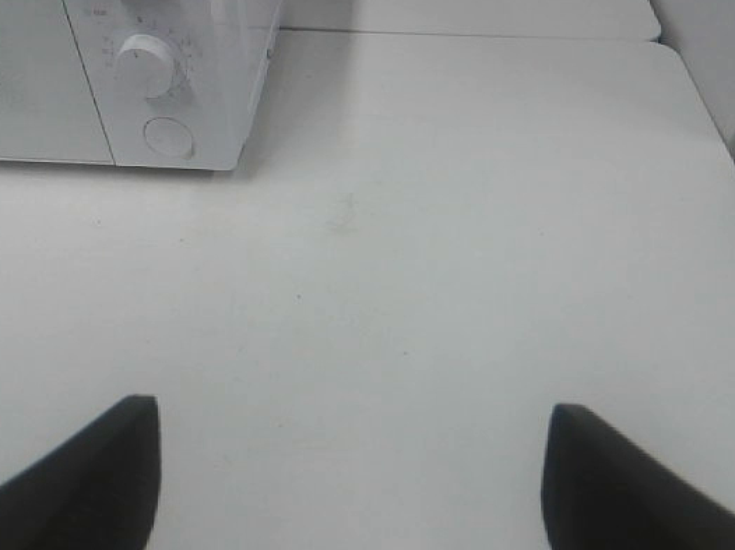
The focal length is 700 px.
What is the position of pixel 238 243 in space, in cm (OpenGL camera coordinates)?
(-9.2, 2.2, -49.5)

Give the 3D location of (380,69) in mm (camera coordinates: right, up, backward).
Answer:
(12, 192, -648)

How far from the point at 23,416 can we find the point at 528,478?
0.284 metres

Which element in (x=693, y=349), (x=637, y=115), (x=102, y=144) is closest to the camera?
(x=693, y=349)

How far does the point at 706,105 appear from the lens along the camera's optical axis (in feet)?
2.031

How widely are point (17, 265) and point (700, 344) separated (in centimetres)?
45.0

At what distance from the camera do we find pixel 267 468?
14.89 inches

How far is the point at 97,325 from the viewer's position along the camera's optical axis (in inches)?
17.45

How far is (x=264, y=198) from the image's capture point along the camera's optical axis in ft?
1.727

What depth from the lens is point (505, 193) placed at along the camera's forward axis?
20.96 inches

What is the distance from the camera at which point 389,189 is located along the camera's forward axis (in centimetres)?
53.5

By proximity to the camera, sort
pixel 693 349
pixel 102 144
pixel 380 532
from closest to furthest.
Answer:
pixel 380 532, pixel 693 349, pixel 102 144

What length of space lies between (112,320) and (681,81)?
52.5cm

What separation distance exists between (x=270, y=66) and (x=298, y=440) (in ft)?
1.278

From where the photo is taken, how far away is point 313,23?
0.702 metres

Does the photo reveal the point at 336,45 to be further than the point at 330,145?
Yes

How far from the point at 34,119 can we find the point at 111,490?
0.478 metres

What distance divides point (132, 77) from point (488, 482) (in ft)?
1.088

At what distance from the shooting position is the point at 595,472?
0.334ft

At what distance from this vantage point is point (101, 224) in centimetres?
50.7

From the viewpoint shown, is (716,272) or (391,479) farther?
(716,272)

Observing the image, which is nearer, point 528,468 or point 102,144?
point 528,468

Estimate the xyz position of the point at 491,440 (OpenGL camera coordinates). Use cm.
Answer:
(6.9, -9.2, -39.0)
